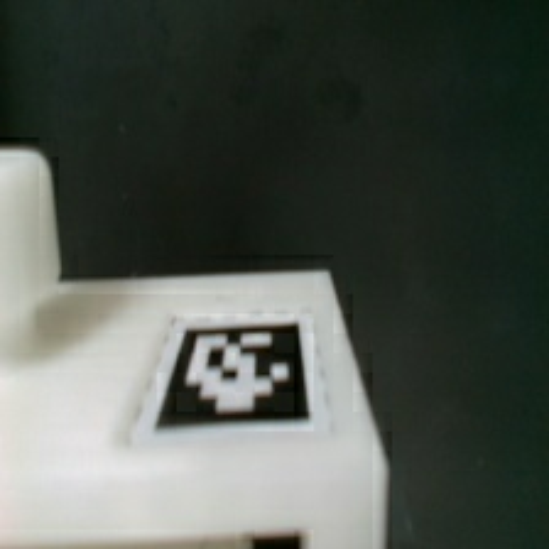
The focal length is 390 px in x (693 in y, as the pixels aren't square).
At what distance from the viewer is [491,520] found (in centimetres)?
15.3

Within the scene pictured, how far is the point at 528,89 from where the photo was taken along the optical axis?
0.128 m

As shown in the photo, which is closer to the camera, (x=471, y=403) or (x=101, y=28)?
(x=101, y=28)

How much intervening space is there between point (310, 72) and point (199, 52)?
1.41 inches

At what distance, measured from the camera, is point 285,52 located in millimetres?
126

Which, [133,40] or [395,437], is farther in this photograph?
[395,437]

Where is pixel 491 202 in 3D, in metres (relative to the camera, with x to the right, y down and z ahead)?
(0.073, -0.013, 0.134)

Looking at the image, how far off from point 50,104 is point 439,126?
0.422 ft

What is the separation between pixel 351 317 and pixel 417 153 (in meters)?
0.039

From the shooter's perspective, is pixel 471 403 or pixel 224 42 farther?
pixel 471 403

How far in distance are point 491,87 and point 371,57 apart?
4.0cm

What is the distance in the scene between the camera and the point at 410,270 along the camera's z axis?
137 mm

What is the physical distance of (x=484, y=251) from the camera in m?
0.136

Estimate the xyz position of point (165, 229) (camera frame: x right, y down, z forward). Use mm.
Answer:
(-39, -8, 134)

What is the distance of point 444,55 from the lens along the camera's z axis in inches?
4.96

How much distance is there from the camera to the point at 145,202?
133 mm

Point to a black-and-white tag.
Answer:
(234, 373)

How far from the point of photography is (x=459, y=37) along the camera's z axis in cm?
12.5
